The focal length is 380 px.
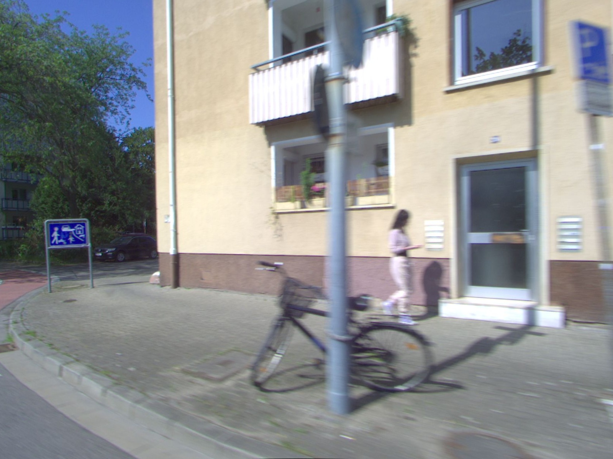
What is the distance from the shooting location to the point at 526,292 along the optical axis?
5.76 metres

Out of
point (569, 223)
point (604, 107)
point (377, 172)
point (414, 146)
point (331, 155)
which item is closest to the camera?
point (331, 155)

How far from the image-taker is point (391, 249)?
558 cm

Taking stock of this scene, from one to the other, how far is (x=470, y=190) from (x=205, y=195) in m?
5.70

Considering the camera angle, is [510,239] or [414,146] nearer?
[510,239]

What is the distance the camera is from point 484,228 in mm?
6074

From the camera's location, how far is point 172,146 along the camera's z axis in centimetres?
932

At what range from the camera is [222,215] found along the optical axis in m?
8.56

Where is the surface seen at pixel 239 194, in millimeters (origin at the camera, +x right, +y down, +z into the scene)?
(-1498, -756, 8319)

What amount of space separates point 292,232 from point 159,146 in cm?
461

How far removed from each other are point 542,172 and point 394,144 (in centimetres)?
225

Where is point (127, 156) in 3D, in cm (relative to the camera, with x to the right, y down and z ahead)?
(-1806, -706, 3757)

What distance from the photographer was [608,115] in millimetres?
3295

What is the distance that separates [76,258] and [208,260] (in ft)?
56.3

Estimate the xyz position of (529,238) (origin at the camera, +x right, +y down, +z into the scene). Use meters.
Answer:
(3.46, 0.14, 5.91)

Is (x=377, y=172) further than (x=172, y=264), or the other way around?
(x=172, y=264)

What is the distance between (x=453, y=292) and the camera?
6.04 meters

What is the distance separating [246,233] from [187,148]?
2.70 meters

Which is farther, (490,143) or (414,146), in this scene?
(414,146)

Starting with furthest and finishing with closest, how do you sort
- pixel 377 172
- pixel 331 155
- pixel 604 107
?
pixel 377 172, pixel 604 107, pixel 331 155

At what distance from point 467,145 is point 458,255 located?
5.50ft

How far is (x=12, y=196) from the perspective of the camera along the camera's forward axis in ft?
123

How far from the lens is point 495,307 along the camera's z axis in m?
5.58
